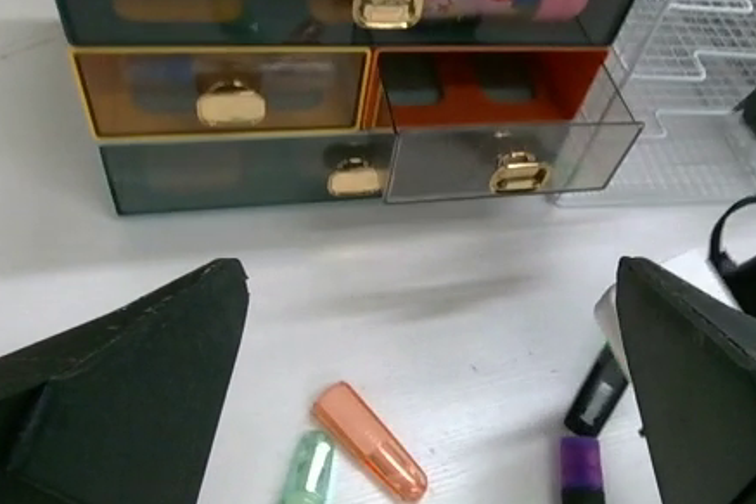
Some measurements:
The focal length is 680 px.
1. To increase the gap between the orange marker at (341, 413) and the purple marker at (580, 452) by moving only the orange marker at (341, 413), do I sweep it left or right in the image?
left
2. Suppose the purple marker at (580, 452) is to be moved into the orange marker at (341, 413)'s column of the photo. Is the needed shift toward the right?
no
